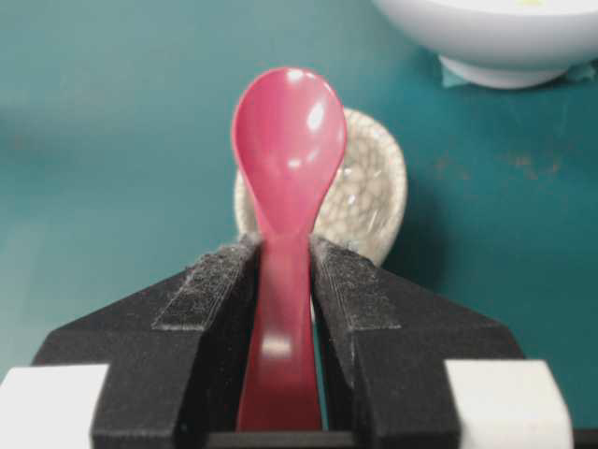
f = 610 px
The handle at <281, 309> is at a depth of 13 cm.
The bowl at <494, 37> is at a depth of 21 cm.
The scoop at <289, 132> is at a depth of 18 cm.
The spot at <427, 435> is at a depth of 7 cm.
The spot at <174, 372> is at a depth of 8 cm.
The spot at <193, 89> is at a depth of 31 cm.
